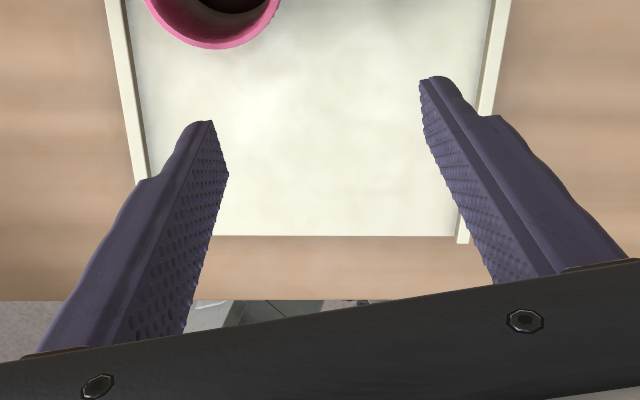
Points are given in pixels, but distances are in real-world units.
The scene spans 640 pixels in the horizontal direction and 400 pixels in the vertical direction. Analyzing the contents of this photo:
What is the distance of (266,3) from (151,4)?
0.058 meters

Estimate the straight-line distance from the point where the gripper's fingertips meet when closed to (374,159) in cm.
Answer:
11.7

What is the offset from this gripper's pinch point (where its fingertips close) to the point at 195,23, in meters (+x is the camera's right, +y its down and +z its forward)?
(-0.055, -0.051, 0.036)

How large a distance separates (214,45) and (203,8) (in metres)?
0.055

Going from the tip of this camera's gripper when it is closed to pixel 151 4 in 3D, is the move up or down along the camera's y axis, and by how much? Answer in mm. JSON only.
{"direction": "up", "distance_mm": 51}

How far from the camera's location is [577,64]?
11.91 inches

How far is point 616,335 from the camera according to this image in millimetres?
66

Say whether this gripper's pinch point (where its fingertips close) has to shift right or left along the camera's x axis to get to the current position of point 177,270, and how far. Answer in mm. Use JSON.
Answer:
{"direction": "left", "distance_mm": 37}

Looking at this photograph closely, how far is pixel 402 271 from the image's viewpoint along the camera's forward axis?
0.370 m

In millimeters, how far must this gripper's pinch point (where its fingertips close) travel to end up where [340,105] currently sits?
100

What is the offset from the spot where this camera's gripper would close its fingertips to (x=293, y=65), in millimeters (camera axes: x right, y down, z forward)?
(-14, -45, 85)

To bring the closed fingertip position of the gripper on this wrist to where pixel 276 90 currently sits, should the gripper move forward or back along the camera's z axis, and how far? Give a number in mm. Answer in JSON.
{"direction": "forward", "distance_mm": 91}

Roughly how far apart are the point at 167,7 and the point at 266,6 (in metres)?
0.042

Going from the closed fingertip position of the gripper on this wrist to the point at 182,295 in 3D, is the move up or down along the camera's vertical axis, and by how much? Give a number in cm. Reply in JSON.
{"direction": "down", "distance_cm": 5.1}

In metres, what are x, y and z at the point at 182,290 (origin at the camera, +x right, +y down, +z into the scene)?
(-0.036, 0.023, 0.141)

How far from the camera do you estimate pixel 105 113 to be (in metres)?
0.312

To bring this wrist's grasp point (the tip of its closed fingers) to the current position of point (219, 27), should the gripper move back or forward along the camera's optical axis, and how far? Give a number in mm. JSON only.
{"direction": "forward", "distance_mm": 41}

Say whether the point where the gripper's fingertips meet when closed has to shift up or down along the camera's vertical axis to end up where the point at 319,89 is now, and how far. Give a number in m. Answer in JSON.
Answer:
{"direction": "up", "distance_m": 0.033}

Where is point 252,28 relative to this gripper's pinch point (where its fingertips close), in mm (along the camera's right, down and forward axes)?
(-28, -43, 16)

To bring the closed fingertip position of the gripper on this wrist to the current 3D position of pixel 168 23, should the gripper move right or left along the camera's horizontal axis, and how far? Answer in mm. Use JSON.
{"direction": "left", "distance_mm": 61}
